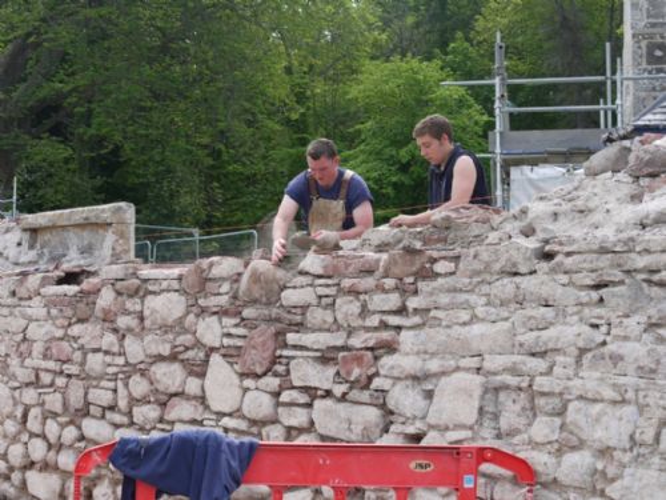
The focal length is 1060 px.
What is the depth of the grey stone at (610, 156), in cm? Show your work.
Edge pixels: (583, 163), (630, 154)
Physical span ≈ 22.9 cm
Apparent span = √((630 − 583)² + (163 − 154)²) = 48 px
Distance from the camera = focal length × physical span / apparent span = 1060 × 22.9 / 48 = 505.7 cm
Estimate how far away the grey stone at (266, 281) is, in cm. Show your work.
Edge pixels: (269, 260), (248, 302)
Physical span ≈ 26.6 cm
Apparent span = √((269 − 248)² + (302 − 260)²) = 47 px
Distance from the camera = focal length × physical span / apparent span = 1060 × 26.6 / 47 = 599.9 cm
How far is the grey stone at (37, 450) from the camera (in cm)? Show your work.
Edge pixels: (37, 437), (37, 462)
Physical span ≈ 18.9 cm
Apparent span = 462 − 437 = 25 px
Distance from the camera = focal length × physical span / apparent span = 1060 × 18.9 / 25 = 801.4 cm
